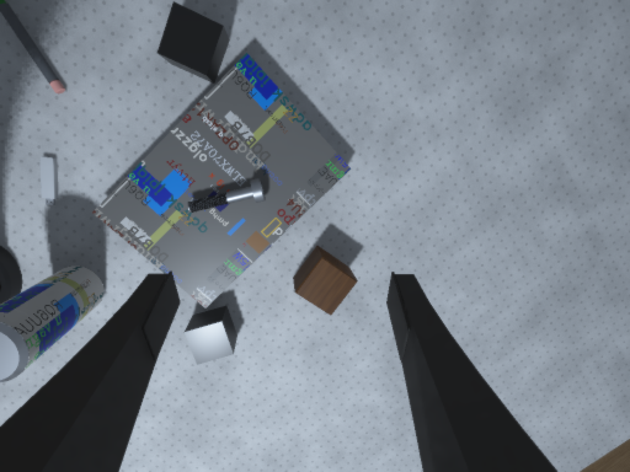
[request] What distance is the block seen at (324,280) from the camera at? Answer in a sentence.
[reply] Along the camera's viewing axis, the block seen at (324,280) is 0.375 m out.
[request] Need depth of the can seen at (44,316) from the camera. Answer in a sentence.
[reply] The picture puts the can seen at (44,316) at a depth of 0.301 m.
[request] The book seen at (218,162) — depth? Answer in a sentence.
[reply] The book seen at (218,162) is at a depth of 0.356 m.
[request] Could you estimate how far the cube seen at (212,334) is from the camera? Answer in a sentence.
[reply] From where the picture was taken, the cube seen at (212,334) is about 0.383 m away.
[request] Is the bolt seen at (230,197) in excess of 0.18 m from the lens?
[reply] Yes
